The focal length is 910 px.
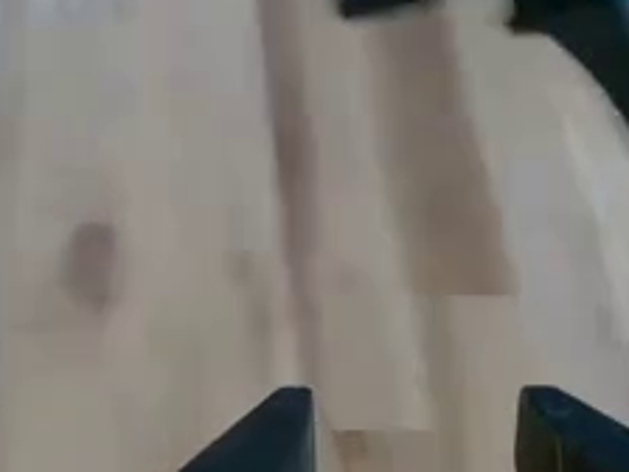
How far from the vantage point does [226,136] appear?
1.117 feet

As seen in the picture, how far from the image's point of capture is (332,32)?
38.5cm

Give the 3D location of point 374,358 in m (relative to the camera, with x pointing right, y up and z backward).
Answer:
(0.021, -0.041, -0.307)

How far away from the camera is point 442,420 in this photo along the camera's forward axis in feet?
0.990

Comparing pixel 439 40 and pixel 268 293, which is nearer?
pixel 268 293

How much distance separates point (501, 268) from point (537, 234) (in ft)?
0.083

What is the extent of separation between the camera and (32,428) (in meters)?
0.265

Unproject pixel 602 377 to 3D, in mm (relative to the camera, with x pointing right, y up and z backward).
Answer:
(105, -52, -329)

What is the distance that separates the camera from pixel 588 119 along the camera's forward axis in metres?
0.399

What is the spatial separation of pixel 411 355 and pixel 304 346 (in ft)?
0.124

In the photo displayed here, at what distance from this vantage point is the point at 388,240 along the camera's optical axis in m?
0.336

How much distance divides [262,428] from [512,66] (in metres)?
0.338

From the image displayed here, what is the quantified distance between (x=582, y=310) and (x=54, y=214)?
0.639 ft

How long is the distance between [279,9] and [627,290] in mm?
182

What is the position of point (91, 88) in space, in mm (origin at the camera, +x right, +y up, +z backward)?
(-81, 53, -335)

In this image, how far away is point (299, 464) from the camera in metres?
0.086

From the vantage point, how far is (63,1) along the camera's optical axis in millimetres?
353

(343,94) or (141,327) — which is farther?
(343,94)

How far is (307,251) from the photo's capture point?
1.060 feet

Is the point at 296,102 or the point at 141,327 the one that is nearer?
the point at 141,327

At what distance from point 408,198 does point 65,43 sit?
141 millimetres
